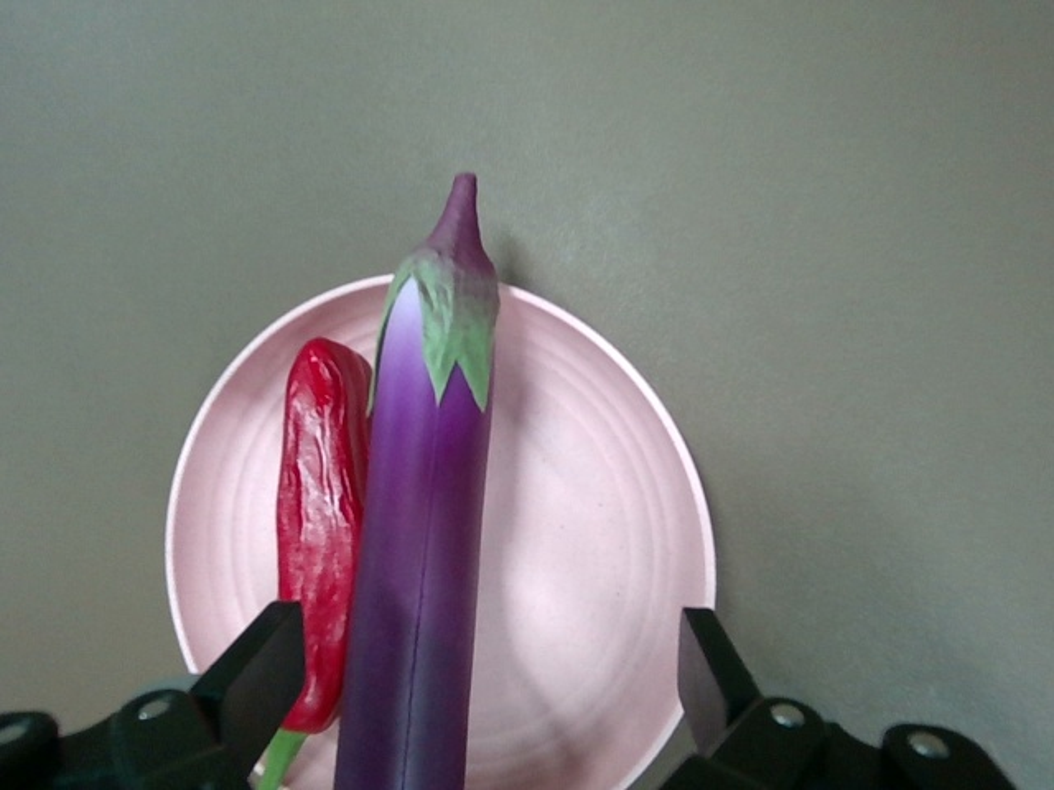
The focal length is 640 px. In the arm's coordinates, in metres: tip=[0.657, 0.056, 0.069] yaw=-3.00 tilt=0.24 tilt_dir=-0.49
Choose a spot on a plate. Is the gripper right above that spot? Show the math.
Plate: pixel (598, 542)
Going straight down, the gripper lands at: (540, 582)
Error right in the picture ~ 0.021 m
Error up in the picture ~ 0.015 m
Picture right, in the arm's axes = (cos(yaw), sin(yaw)) = (cos(-3.00), sin(-3.00)) = (-0.990, -0.141)
Picture up, in the arm's axes = (-sin(yaw), cos(yaw)) = (0.141, -0.990)
Move = error right * picture right + error up * picture up = 0.021 * (-0.990, -0.141) + 0.015 * (0.141, -0.990) = (-0.019, -0.018) m
Goal = tip + move = (0.657, 0.056) + (-0.019, -0.018) = (0.638, 0.038) m
Distance to move = sqrt((-0.019)**2 + (-0.018)**2) = 0.026 m
Lined up (within 0.02 m)? 0.026 >= 0.02, so no
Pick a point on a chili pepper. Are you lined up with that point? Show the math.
Chili pepper: pixel (326, 387)
Going straight down, the gripper lands at: (540, 582)
Error right in the picture ~ -0.069 m
Error up in the picture ~ 0.071 m
Picture right, in the arm's axes = (cos(yaw), sin(yaw)) = (cos(-3.00), sin(-3.00)) = (-0.990, -0.141)
Picture up, in the arm's axes = (-sin(yaw), cos(yaw)) = (0.141, -0.990)
Move = error right * picture right + error up * picture up = -0.069 * (-0.990, -0.141) + 0.071 * (0.141, -0.990) = (0.078, -0.061) m
Goal = tip + move = (0.657, 0.056) + (0.078, -0.061) = (0.735, -0.005) m
Distance to move = sqrt(0.078**2 + (-0.061)**2) = 0.099 m
Lined up (within 0.02 m)? 0.099 >= 0.02, so no
